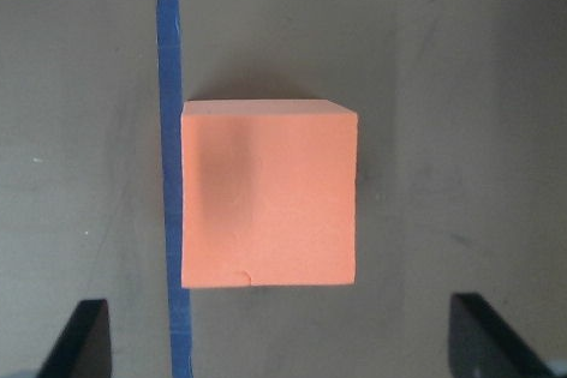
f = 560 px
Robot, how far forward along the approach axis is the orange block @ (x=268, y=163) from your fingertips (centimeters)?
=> Approximately 3.3 cm.
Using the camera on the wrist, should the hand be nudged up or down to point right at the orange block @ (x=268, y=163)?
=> Up.
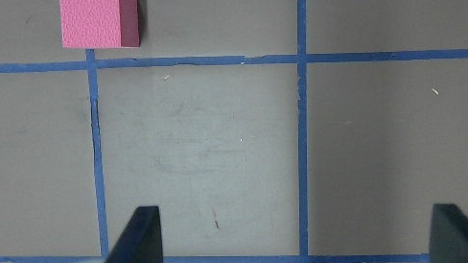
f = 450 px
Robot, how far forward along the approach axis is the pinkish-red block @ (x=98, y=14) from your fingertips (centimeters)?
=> Approximately 30.0 cm.
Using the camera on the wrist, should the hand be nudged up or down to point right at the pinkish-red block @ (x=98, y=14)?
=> Up.
